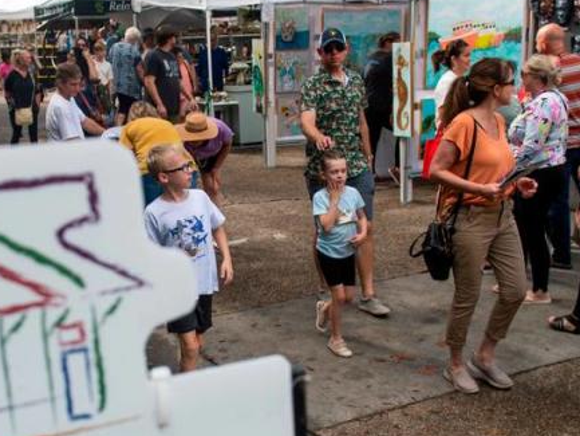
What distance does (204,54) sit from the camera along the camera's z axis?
1580cm

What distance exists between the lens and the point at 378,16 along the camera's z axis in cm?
1258

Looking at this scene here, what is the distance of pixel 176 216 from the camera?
172 inches

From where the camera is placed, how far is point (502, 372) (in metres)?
5.36

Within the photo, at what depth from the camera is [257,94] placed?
14.2 meters

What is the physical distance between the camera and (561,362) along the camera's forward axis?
18.1 feet

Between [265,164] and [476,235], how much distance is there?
806cm

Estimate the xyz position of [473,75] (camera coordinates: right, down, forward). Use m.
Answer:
(0.91, -0.70, 4.68)

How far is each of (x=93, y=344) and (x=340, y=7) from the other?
11.7 metres

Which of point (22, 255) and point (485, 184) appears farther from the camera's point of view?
point (485, 184)

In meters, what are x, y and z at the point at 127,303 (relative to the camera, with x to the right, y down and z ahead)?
(-0.24, 0.13, 1.34)

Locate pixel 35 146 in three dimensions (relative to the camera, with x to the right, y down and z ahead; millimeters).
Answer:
(-350, -98, 1253)

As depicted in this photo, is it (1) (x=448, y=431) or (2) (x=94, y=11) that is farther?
(2) (x=94, y=11)

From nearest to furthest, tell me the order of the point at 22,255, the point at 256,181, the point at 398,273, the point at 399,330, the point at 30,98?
the point at 22,255, the point at 399,330, the point at 398,273, the point at 256,181, the point at 30,98

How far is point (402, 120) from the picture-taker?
32.4 ft

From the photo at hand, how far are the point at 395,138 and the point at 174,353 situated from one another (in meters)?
6.18

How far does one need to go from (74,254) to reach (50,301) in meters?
0.08

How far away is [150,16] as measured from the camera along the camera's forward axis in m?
21.4

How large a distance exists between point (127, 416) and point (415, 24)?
9.11 meters

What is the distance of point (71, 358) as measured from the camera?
1.31 meters

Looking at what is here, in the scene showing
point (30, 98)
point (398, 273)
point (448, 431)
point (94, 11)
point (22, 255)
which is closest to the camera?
point (22, 255)

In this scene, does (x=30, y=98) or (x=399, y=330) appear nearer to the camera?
(x=399, y=330)

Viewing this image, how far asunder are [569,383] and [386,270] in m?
2.53
